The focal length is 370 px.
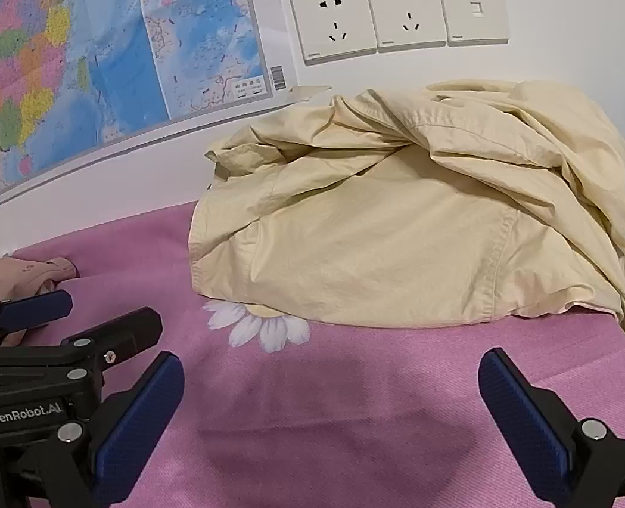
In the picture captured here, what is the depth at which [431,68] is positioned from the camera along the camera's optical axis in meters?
0.357

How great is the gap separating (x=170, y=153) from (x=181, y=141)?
2.1 centimetres

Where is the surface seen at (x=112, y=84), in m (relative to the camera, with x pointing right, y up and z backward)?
(-0.243, 0.206, -0.359)

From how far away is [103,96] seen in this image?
0.365 meters

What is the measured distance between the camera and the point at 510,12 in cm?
31.1

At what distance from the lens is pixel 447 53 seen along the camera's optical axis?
34.7cm

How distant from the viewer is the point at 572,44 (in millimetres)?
317

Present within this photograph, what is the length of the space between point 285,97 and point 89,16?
27.8cm

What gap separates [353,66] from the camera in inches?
14.23

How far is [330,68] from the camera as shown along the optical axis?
0.363m

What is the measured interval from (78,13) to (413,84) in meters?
0.419

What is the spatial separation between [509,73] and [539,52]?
56 mm

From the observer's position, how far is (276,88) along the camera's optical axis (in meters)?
0.375

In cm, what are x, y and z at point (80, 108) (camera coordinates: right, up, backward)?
(-29.6, 18.7, -36.9)

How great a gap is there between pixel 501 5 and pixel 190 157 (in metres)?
0.413

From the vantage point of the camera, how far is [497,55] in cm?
34.1

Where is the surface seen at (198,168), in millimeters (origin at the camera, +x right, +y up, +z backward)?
(-136, 102, -411)
